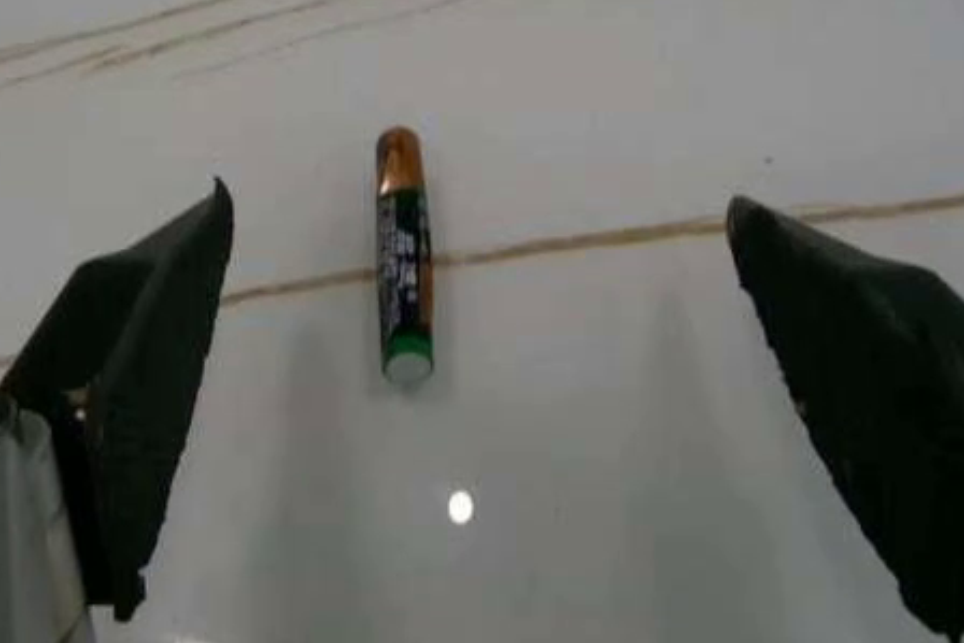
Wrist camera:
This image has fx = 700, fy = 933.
the small battery near (x=401, y=256) width (real) (mm): 11
viewer distance to the small battery near (x=401, y=256) (mm): 137
